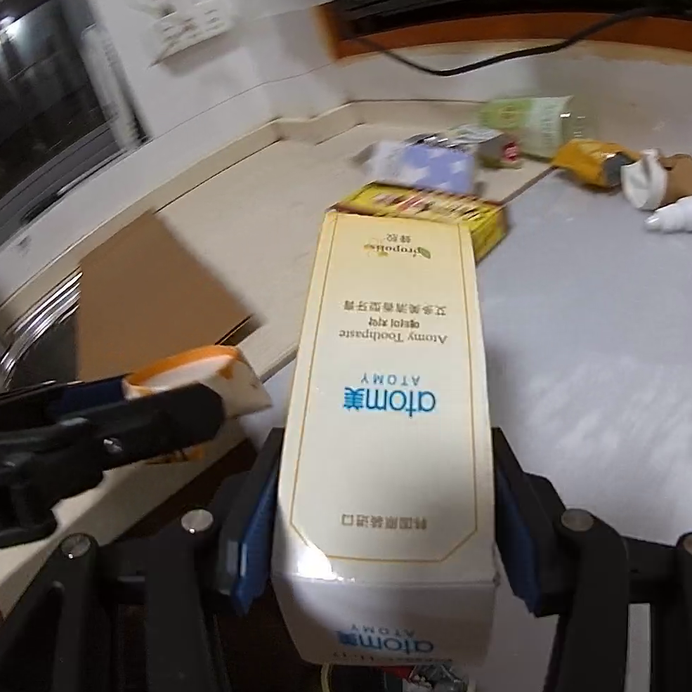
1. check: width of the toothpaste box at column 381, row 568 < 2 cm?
no
